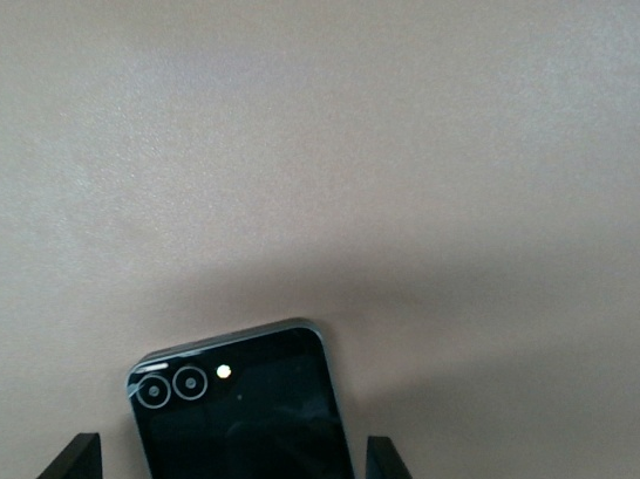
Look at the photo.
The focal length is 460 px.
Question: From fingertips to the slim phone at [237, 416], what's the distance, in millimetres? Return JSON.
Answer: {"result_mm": 11}

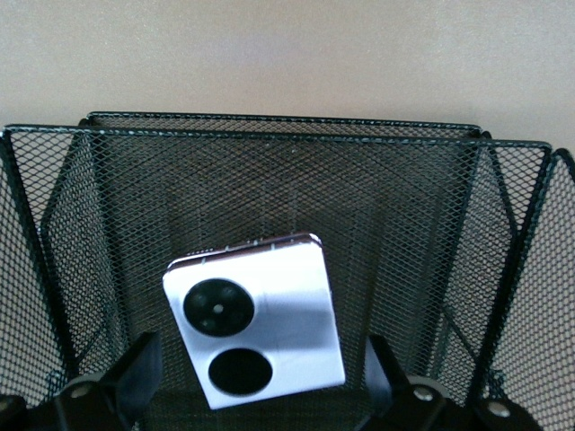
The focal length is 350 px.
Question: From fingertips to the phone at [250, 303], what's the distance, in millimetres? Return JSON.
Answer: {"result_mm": 24}

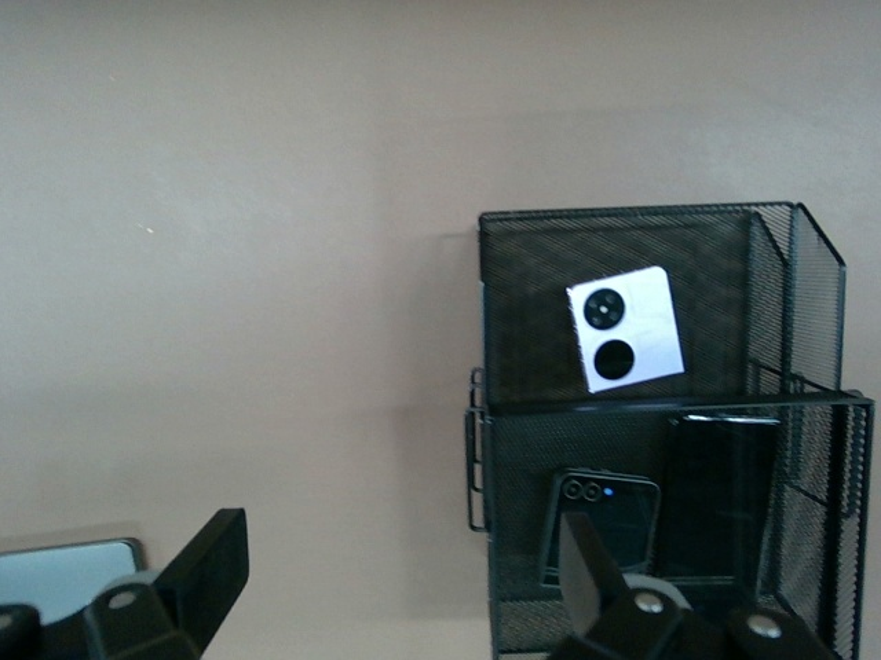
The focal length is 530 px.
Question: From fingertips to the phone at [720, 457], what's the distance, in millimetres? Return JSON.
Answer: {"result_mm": 276}

